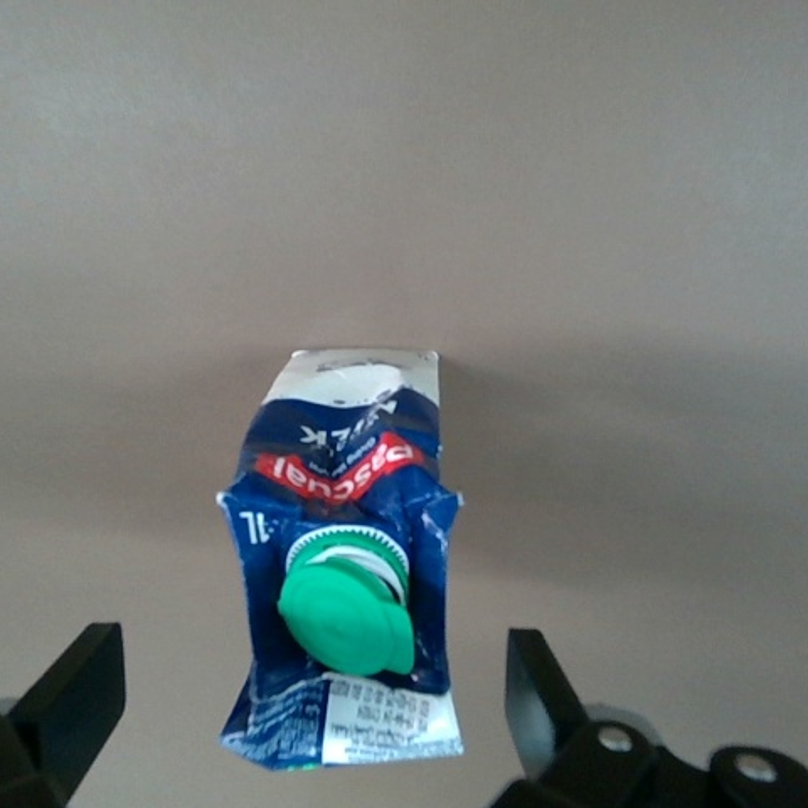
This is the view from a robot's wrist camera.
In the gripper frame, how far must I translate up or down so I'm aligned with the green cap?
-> Up by 14mm.
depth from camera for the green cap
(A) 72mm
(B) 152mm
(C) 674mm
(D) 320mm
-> B
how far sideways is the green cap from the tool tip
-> Right by 6mm.
